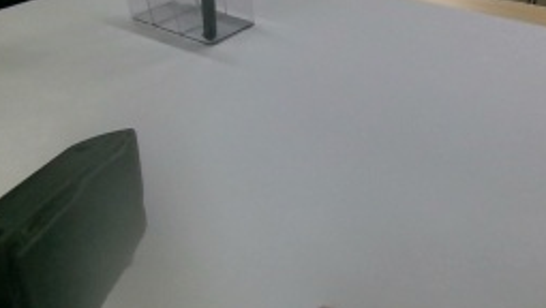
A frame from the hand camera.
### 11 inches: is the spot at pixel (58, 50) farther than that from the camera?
Yes

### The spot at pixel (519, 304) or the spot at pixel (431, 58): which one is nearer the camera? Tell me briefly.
The spot at pixel (519, 304).

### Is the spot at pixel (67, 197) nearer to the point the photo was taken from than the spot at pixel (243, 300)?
Yes

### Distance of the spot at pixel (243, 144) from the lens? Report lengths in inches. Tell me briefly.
The depth is 11.5 inches.

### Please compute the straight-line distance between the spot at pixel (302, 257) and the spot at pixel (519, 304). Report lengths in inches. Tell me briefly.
Roughly 3.7 inches.

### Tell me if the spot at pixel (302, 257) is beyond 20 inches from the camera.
No

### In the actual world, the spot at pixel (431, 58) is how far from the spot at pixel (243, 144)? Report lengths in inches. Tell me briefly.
Just about 6.6 inches.

